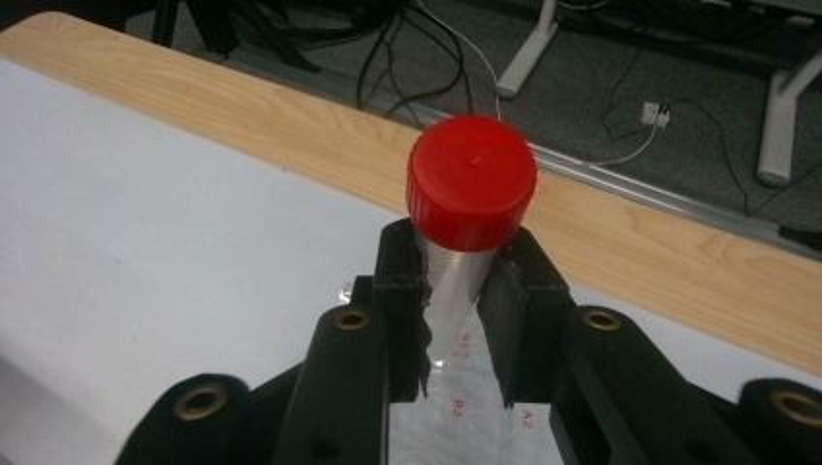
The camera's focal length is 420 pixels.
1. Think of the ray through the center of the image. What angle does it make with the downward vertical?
34°.
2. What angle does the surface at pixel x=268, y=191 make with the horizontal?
0°.
